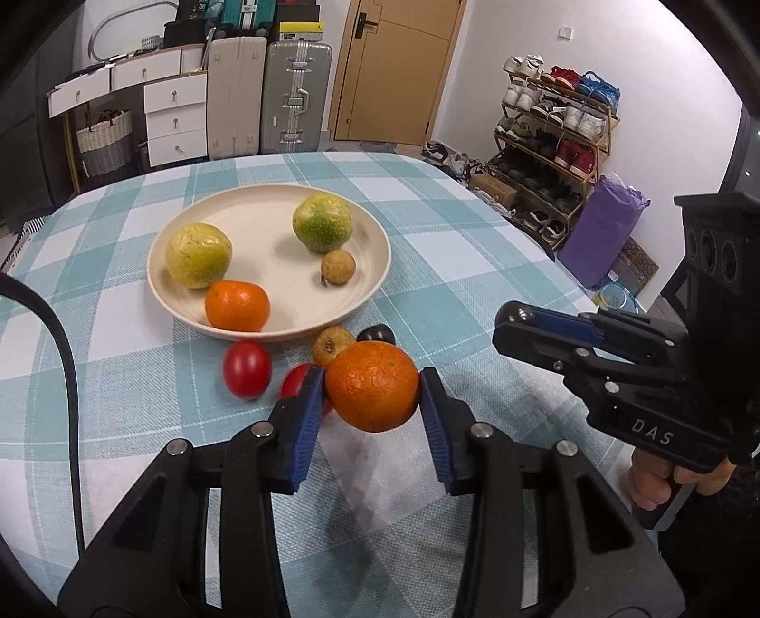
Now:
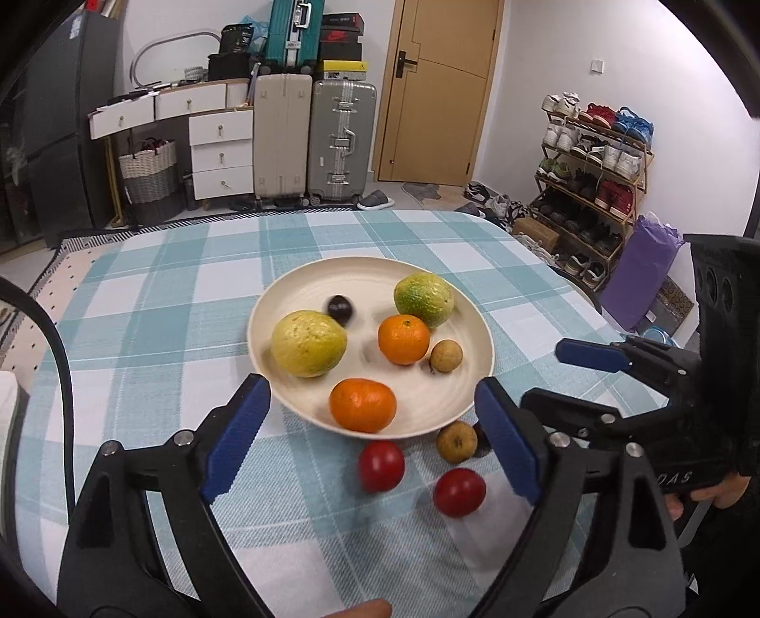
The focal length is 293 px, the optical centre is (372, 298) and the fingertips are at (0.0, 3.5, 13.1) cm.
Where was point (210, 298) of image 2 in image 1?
[133, 235]
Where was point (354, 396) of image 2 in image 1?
[224, 296]
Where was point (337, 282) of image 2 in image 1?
[246, 210]
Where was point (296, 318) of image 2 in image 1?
[184, 228]
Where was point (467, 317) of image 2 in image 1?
[371, 237]
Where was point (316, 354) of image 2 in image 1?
[196, 259]
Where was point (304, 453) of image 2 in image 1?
[185, 361]
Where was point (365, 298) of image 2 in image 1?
[271, 222]
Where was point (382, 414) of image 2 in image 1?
[251, 312]
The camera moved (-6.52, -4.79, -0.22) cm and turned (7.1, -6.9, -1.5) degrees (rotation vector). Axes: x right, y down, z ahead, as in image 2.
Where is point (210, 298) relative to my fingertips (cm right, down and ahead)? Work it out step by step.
In image 1: (133, 235)
Lens distortion: too large to triangulate
Depth ~ 29.8 cm
Right of the camera ~ -18.5 cm
Down from the camera ~ 0.1 cm
Offset = (right, down, depth) - fingertips = (-18.5, 0.1, 29.8) - (0.0, 3.5, 13.1) = (-18.5, -3.4, 16.7) cm
Between the fingers? no
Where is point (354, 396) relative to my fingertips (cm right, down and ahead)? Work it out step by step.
In image 1: (224, 296)
Lens distortion: too large to triangulate
Depth ~ 18.6 cm
Right of the camera ~ -1.2 cm
Down from the camera ~ 6.5 cm
Offset = (right, down, depth) - fingertips = (-1.2, 6.5, 18.6) - (0.0, 3.5, 13.1) = (-1.2, 3.0, 5.5) cm
Between the fingers? no
